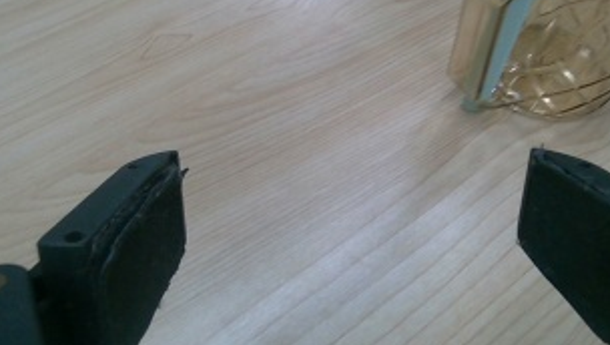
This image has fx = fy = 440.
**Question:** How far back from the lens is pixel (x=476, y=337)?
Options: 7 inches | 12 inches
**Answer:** 7 inches

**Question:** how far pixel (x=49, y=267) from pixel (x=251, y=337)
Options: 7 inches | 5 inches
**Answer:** 5 inches

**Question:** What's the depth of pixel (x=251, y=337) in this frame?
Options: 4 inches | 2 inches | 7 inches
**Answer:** 7 inches

